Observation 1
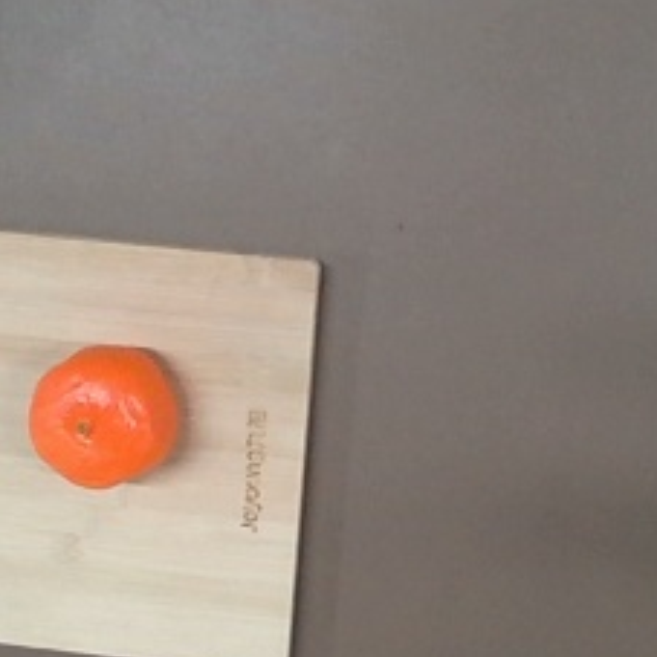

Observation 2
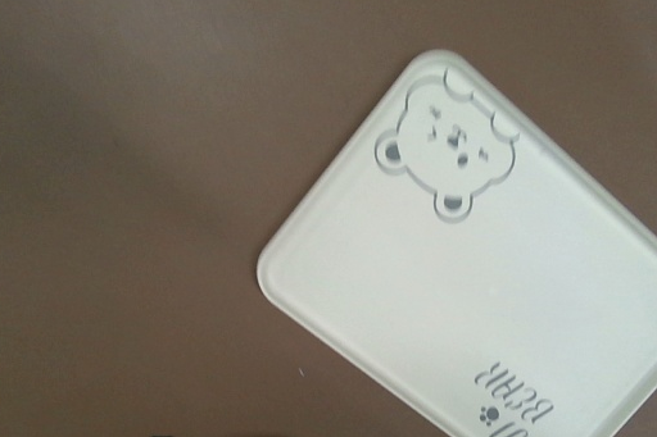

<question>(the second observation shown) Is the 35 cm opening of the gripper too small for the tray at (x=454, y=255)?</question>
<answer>nope</answer>
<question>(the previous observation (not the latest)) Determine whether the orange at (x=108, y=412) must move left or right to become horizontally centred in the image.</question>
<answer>right</answer>
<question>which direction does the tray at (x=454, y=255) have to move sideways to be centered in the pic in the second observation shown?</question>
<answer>left</answer>
